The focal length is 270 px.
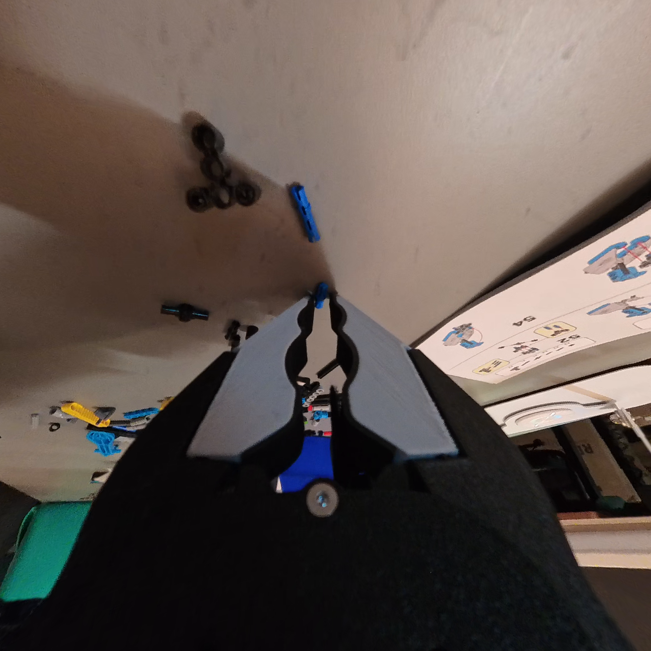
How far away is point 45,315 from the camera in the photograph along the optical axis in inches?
6.01

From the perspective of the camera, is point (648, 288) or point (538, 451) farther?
point (538, 451)

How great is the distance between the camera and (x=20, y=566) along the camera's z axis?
2.578 feet

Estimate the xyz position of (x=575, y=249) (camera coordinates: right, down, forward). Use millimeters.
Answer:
(113, -34, 123)

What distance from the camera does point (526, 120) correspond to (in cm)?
9.0

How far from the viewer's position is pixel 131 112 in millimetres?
82

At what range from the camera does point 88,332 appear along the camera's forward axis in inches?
6.61

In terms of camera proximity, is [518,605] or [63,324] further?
[63,324]

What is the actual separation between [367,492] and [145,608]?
0.038 meters

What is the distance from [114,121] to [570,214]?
0.578 feet

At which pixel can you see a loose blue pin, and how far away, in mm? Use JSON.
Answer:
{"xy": [306, 213], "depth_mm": 107}

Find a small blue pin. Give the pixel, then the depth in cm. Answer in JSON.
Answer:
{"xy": [321, 294], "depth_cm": 14.7}

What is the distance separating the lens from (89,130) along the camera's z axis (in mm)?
85

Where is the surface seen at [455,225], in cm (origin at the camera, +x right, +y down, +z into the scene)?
(5.8, -4.4, 12.1)

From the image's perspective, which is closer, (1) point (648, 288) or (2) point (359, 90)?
(2) point (359, 90)

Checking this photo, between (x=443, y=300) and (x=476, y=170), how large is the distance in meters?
0.076

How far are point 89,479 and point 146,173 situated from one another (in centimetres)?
75.9

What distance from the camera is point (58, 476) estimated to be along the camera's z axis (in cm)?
53.8

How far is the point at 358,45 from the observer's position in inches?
2.89
